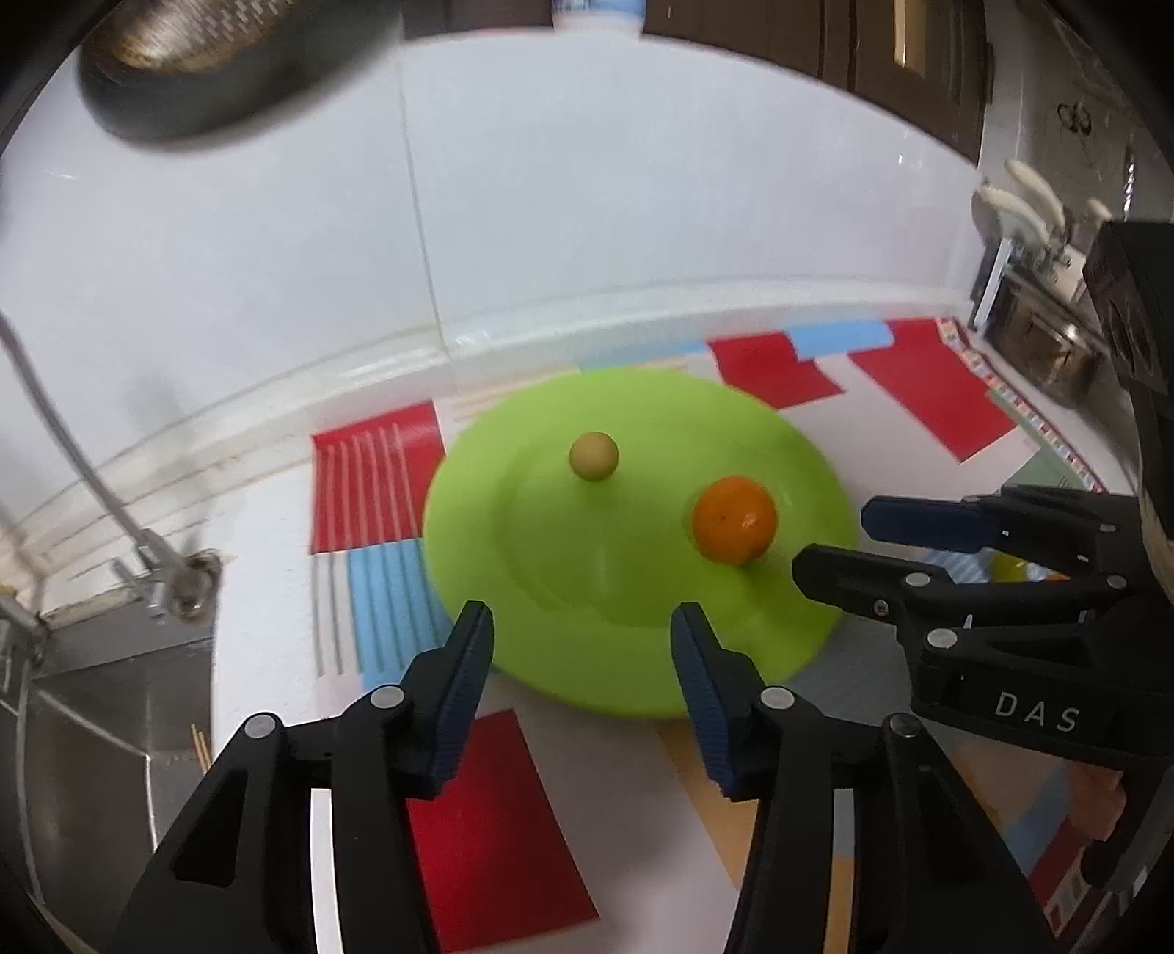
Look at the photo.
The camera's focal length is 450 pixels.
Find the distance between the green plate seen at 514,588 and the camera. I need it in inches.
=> 7.6 in.
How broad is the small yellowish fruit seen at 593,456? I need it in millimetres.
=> 27 mm.
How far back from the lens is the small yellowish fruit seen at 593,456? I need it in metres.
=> 0.238 m.
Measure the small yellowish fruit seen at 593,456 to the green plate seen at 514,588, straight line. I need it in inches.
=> 3.3 in.
